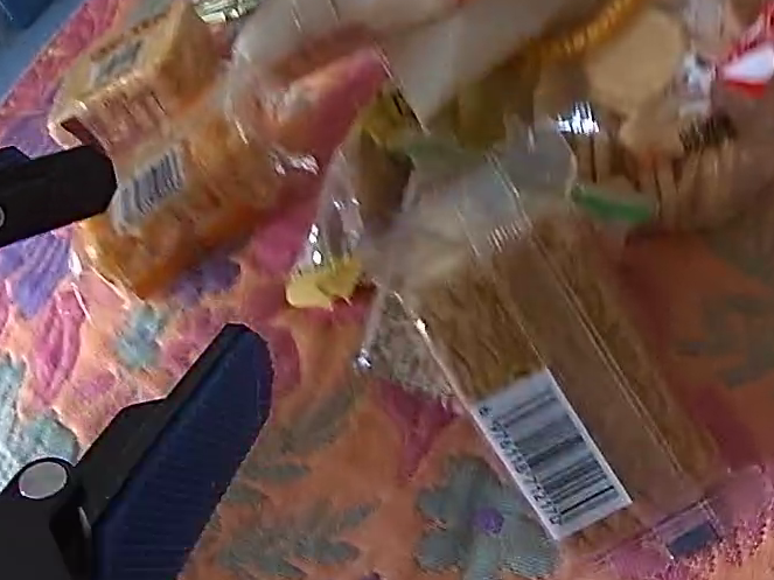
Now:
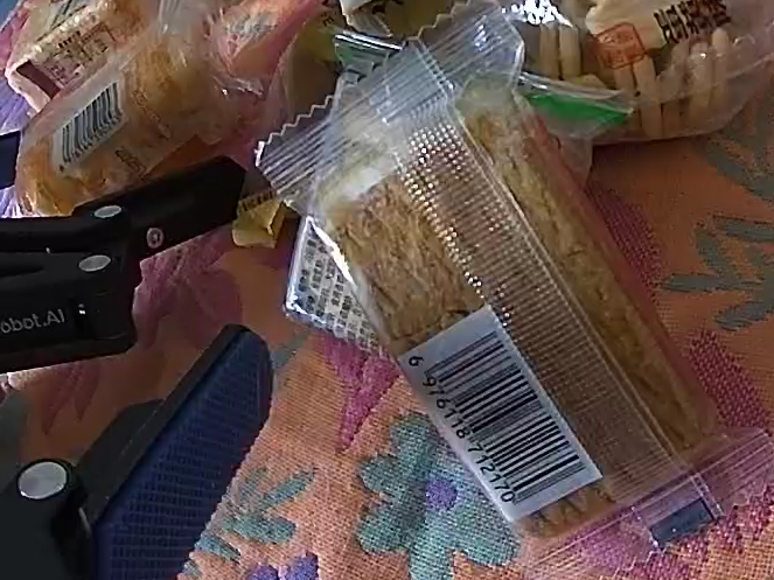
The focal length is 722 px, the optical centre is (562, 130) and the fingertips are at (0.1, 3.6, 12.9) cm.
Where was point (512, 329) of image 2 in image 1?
[565, 386]
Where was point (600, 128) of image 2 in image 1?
[631, 224]
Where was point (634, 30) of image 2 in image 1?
[659, 143]
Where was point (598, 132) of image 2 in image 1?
[629, 227]
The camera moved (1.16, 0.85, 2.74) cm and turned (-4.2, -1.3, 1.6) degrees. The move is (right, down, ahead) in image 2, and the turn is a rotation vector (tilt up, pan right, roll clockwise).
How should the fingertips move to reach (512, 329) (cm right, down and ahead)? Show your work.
In image 1: (565, 386)
Lens distortion: small
Without the rotation = (565, 386) rotated by (4.2, 1.3, -1.6) degrees = (587, 328)
Shift in x = 587 - 512 = 75 px
Pixels from centre = 587 - 562 = 25 px
Depth = (focal length · move right - pixels from centre · move ahead) / shift = (722 · 1.16 - 25 · 2.74) / 75 = (837.52 - 68.5) / 75 = 769.02 / 75 = 10.3 cm
Right of the camera = (x - centre x) · depth / focal length = (512 - 562) · 10.3 / 722 = -0.7 cm
Down from the camera = (y - centre y) · depth / focal length = (329 - 130) · 10.3 / 722 = 2.8 cm
Offset = (right, down, depth) - fingertips = (-0.7, 2.8, 10.3) - (0.1, 3.6, 12.9) = (-0.8, -0.8, -2.6) cm
Would the fingertips close on that exact spot? maybe
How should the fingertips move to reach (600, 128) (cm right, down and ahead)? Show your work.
In image 1: (631, 224)
Lens distortion: small
Without the rotation = (631, 224) rotated by (4.2, 1.3, -1.6) degrees = (649, 169)
Shift in x = 649 - 600 = 49 px
Pixels from centre = 649 - 562 = 87 px
Depth = (focal length · move right - pixels from centre · move ahead) / shift = (722 · 1.16 - 87 · 2.74) / 49 = (837.52 - 238.38) / 49 = 599.14 / 49 = 12.2 cm
Right of the camera = (x - centre x) · depth / focal length = (600 - 562) · 12.2 / 722 = 0.6 cm
Down from the camera = (y - centre y) · depth / focal length = (128 - 130) · 12.2 / 722 = 0.0 cm
Offset = (right, down, depth) - fingertips = (0.6, 0.0, 12.2) - (0.1, 3.6, 12.9) = (0.5, -3.6, -0.7) cm
Would the fingertips close on that exact spot? no
